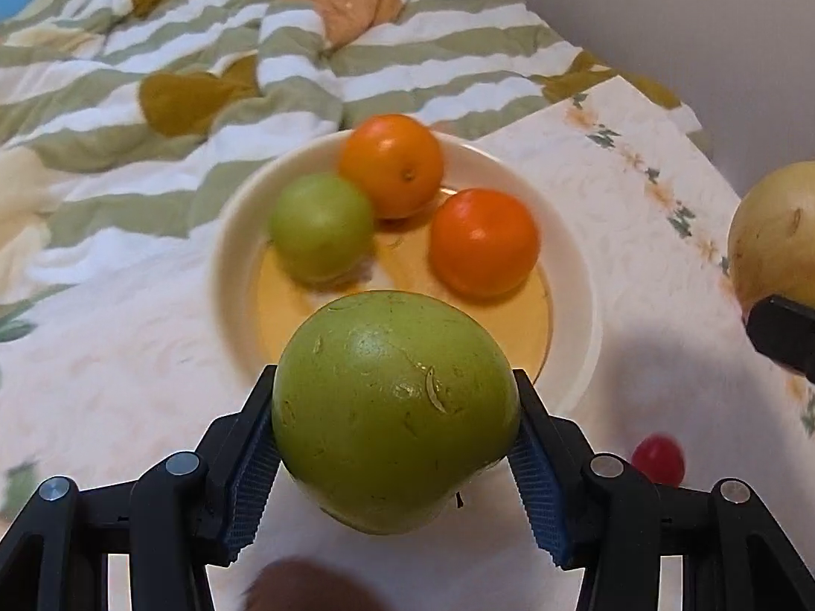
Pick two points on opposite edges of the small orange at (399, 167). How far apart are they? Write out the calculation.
Real span ≈ 5.5 cm
Endpoints: (361, 124), (429, 202)
Apparent span = √((429 - 361)² + (202 - 124)²) = 103 px
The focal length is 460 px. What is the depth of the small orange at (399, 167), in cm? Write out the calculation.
Depth = focal length × real span / apparent span = 460 × 5.5 / 103 = 24.6 cm
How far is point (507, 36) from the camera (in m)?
0.761
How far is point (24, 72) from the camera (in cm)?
51.4
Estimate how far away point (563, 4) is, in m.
0.931
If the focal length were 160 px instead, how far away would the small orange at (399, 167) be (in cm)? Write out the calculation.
Depth = focal length × real span / apparent span = 160 × 5.5 / 103 = 8.5 cm
